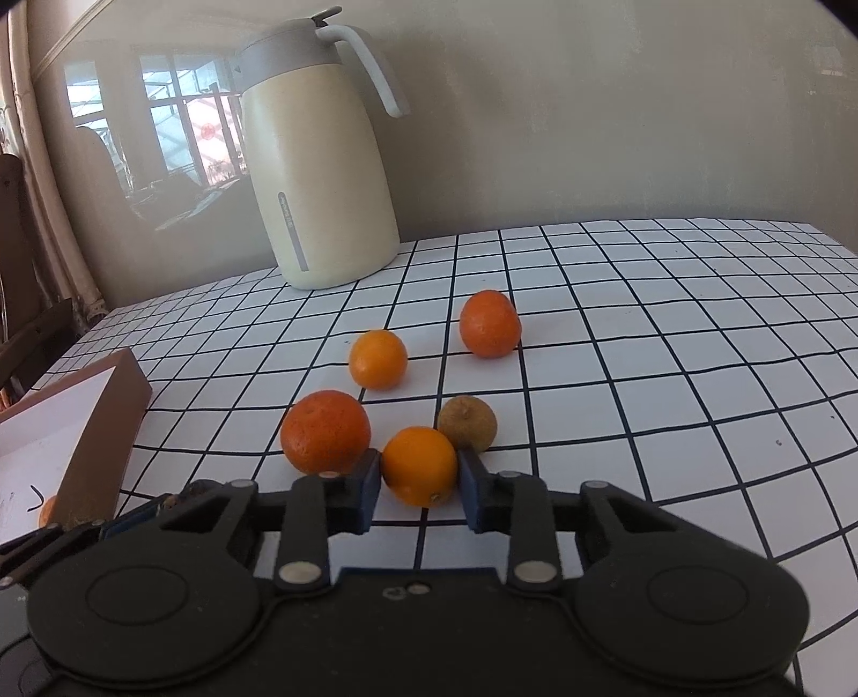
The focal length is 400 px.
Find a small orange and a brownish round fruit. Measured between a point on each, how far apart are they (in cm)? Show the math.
Small orange: at (420, 465), depth ≈ 12.9 cm
Brownish round fruit: at (468, 424), depth ≈ 16.3 cm
Offset across the image ≈ 2.2 cm
Depth offset = 16.3 - 12.9 = 3.4 cm
Straight-line distance = √(offset across the image² + depth offset²) = √(2.2² + 3.4²) = 4.0 cm
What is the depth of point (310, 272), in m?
0.360
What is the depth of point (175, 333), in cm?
37.9
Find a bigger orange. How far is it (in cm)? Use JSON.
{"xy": [326, 432], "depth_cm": 16.4}
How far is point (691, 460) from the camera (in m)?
0.143
